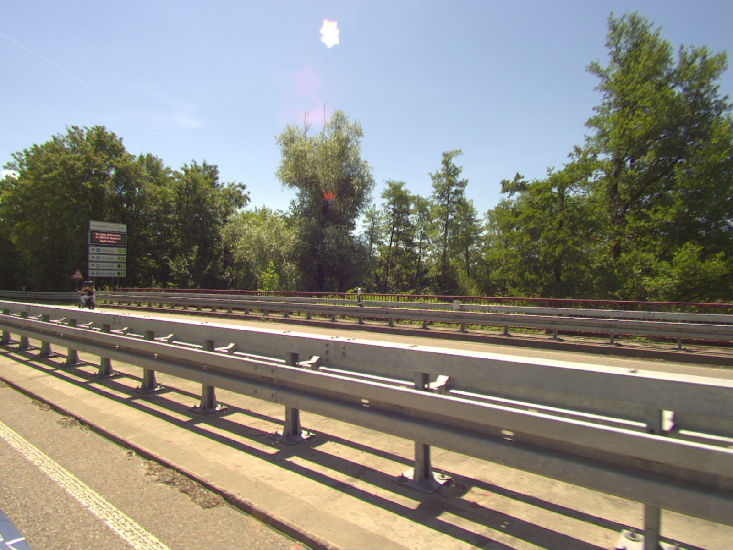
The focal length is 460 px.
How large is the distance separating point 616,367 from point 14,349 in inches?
498

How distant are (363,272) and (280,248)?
22.2ft

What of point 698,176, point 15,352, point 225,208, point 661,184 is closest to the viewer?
point 15,352

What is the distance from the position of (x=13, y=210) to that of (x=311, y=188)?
31619mm

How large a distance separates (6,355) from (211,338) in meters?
5.35

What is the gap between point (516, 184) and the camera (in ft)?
89.1

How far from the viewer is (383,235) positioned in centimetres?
3951

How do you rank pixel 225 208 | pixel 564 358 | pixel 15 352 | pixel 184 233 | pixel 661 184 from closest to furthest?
pixel 15 352, pixel 564 358, pixel 661 184, pixel 184 233, pixel 225 208

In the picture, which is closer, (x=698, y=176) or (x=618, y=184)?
(x=698, y=176)

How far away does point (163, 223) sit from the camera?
1619 inches

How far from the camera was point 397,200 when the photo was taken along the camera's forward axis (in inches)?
1556

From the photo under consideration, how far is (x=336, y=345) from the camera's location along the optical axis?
12.2m

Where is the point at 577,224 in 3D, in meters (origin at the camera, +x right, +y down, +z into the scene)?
(11.83, -2.76, 26.35)

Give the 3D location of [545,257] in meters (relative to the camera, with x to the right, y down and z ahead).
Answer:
(10.65, -1.03, 27.93)

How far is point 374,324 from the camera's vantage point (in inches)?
673

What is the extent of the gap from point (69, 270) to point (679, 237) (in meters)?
44.2

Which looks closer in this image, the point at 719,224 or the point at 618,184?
the point at 719,224

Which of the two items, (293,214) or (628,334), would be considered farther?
(293,214)

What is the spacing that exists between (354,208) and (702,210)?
70.2 ft

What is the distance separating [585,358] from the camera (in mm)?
10888

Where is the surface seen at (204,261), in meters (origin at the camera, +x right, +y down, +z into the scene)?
(-12.80, -0.99, 35.35)

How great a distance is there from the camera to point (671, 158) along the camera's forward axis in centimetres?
2608

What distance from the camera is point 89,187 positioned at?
3660cm
